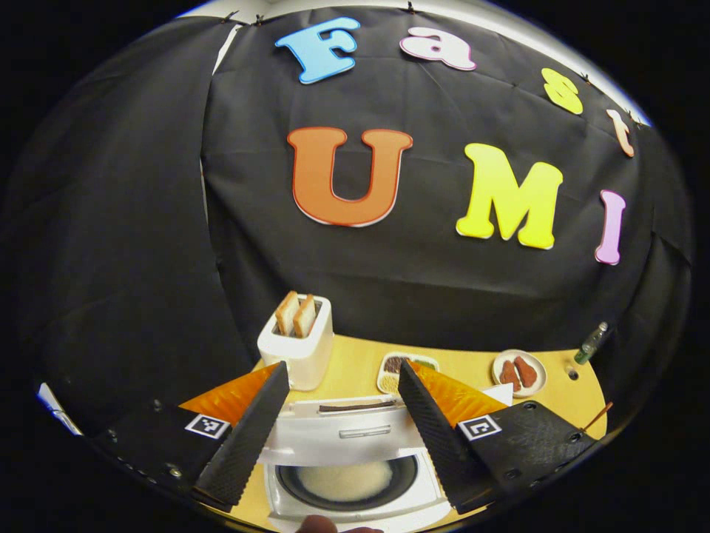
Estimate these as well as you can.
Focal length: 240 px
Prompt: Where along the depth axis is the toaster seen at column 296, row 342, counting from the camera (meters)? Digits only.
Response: 0.400

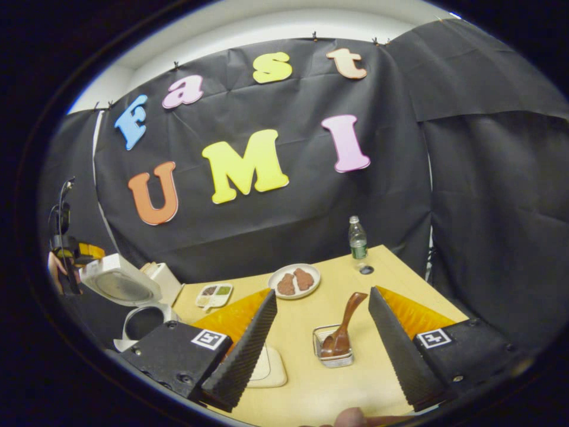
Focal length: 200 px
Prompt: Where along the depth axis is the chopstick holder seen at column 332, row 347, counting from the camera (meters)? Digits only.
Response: 0.270

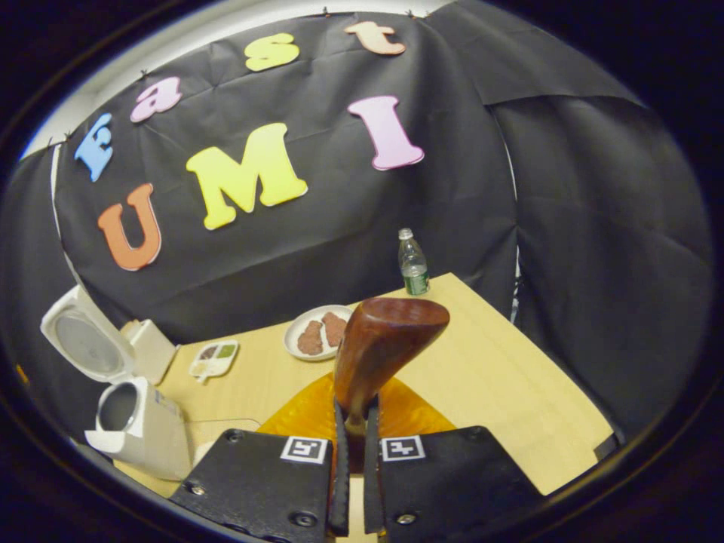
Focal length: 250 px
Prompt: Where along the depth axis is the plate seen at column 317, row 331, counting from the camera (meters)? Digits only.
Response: 0.580

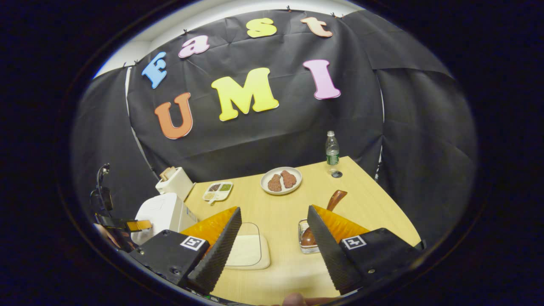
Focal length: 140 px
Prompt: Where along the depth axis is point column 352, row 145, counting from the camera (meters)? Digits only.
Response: 0.792

